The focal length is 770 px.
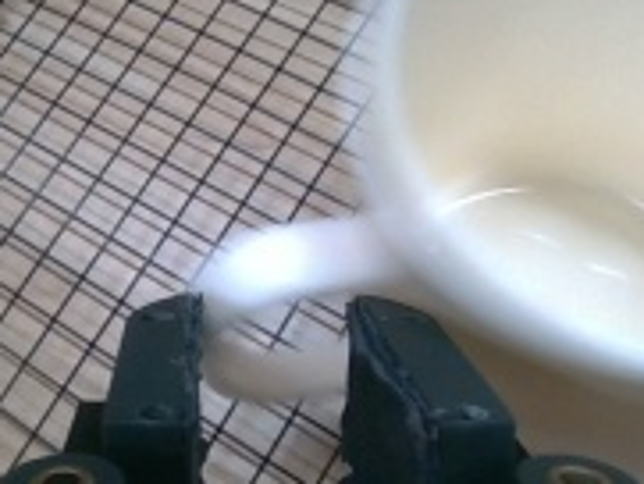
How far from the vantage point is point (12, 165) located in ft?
0.71

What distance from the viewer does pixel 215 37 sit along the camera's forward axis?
228 mm

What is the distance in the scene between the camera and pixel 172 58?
22.6cm

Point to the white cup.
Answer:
[635, 172]

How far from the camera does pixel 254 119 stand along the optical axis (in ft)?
0.71

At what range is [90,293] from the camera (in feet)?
0.65

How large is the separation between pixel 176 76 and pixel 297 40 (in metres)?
0.04

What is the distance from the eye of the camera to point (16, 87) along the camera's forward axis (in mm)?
227

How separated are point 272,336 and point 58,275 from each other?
61 millimetres

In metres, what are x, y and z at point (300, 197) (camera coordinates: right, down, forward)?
(-0.006, -0.011, 0.205)

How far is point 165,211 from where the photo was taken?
8.11 inches

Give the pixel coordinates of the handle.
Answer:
[268, 304]

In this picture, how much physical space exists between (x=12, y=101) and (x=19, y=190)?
0.03 metres

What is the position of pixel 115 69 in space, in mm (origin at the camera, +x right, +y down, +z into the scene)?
(-61, -51, 226)

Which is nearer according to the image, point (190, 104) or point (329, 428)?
point (329, 428)

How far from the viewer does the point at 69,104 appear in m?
0.22
